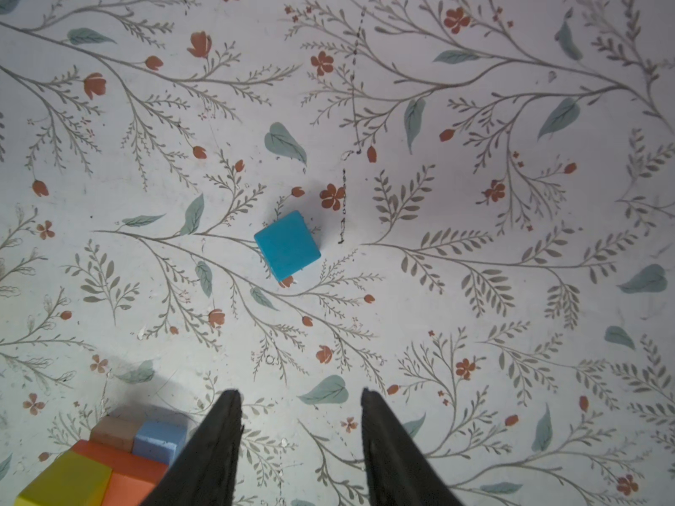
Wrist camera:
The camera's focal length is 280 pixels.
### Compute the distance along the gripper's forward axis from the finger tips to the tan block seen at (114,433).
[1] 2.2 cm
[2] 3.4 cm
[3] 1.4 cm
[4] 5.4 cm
[4] 5.4 cm

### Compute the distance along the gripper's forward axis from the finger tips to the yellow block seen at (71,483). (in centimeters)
2.1 cm

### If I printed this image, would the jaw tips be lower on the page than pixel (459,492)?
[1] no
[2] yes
[1] no

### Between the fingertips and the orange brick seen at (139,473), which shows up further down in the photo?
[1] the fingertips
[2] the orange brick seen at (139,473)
[2] the orange brick seen at (139,473)

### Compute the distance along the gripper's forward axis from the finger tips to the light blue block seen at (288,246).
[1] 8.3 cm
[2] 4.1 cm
[1] 8.3 cm

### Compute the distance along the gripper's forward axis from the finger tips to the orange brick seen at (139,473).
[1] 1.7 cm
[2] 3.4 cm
[2] 3.4 cm

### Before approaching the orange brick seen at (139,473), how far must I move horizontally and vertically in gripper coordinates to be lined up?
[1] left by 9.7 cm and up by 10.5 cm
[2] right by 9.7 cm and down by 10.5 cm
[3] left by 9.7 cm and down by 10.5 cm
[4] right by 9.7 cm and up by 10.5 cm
[3] left by 9.7 cm and down by 10.5 cm

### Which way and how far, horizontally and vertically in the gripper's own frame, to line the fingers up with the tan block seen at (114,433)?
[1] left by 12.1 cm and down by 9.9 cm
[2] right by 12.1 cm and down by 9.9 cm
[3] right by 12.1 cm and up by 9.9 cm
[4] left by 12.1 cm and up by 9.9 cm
[1] left by 12.1 cm and down by 9.9 cm

